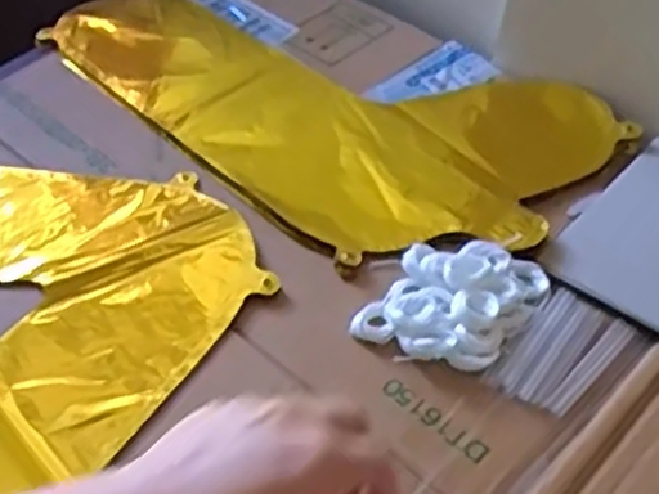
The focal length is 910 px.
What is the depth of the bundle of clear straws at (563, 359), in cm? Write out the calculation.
Endpoints: (600, 308), (523, 401)
Physical span ≈ 6.6 cm
Span in pixels = √((600 - 523)² + (401 - 308)²) = 121 px
Depth = focal length · physical span / span in pixels = 910 · 6.6 / 121 = 49.6 cm
